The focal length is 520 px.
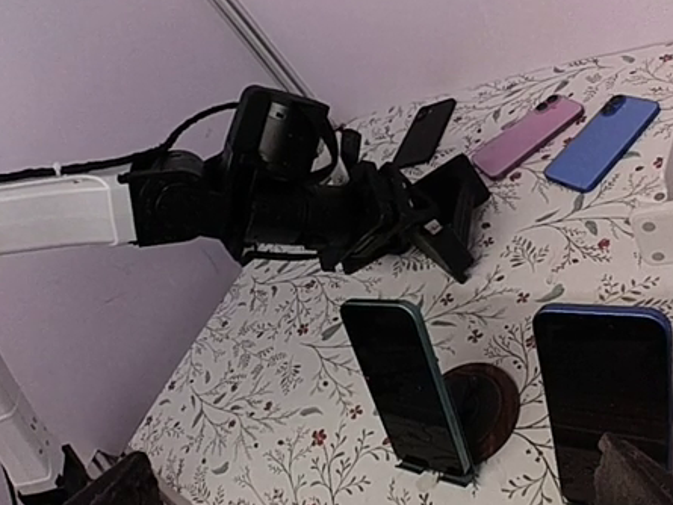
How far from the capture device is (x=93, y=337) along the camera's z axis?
73.7 centimetres

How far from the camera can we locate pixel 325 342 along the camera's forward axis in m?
0.571

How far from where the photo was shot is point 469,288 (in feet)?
1.606

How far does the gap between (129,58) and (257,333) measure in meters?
0.493

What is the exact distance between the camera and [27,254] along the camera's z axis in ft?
2.198

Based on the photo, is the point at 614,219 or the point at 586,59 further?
the point at 586,59

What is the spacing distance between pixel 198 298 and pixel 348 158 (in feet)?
1.535

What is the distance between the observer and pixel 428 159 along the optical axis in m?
0.694

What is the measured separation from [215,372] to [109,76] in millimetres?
490

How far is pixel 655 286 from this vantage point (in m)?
0.351

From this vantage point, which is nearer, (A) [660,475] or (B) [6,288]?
(A) [660,475]

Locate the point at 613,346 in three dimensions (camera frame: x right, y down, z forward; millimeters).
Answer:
(126, 45, 211)

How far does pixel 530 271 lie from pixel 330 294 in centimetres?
25.9

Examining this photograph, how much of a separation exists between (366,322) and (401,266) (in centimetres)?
24.4

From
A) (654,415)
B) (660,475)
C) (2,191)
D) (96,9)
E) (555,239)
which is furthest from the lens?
(96,9)

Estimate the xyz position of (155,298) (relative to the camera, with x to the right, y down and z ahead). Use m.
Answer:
(-0.297, 0.077, 0.808)

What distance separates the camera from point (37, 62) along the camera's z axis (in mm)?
662

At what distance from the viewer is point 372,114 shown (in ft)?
3.074

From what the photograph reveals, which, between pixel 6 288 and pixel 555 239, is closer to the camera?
pixel 555 239

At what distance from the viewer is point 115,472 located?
8.6cm

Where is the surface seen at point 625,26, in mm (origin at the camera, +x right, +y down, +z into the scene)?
(370, -288, 545)

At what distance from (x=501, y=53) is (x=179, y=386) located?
0.675m

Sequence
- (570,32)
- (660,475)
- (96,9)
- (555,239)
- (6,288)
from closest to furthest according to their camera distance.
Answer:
(660,475) < (555,239) < (570,32) < (6,288) < (96,9)
